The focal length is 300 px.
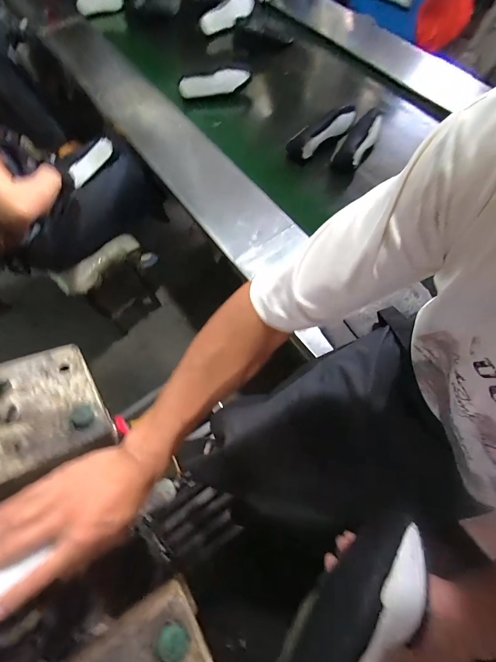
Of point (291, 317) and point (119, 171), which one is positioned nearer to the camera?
point (291, 317)

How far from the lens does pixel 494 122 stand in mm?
181

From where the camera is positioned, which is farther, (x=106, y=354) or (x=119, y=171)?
(x=106, y=354)

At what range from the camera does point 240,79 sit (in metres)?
1.167

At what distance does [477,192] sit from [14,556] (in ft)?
1.627

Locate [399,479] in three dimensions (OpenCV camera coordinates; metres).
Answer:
(0.276, 0.271, 0.542)

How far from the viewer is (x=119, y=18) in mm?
1353

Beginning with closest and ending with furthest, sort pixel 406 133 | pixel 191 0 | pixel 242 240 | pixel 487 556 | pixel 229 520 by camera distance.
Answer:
pixel 487 556 < pixel 242 240 < pixel 229 520 < pixel 406 133 < pixel 191 0

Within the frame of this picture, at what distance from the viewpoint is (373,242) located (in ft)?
0.804

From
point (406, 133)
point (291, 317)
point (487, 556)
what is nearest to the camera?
point (291, 317)

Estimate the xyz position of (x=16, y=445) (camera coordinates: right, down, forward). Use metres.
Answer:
(-0.437, 0.215, 0.562)

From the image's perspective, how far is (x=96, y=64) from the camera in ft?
4.485

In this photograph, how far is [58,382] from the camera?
25.57 inches

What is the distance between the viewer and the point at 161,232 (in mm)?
1322

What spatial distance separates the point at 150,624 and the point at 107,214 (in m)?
1.206

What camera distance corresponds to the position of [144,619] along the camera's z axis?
1.597ft

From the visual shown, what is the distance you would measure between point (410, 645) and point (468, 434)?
0.699 feet

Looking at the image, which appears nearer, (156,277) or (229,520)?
(229,520)

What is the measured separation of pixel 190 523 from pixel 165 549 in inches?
4.08

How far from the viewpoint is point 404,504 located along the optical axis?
0.526m

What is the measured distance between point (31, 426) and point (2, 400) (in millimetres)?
81

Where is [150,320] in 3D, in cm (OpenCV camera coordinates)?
(-48.1, -5.1, 147.4)

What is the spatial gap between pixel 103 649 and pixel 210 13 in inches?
79.88
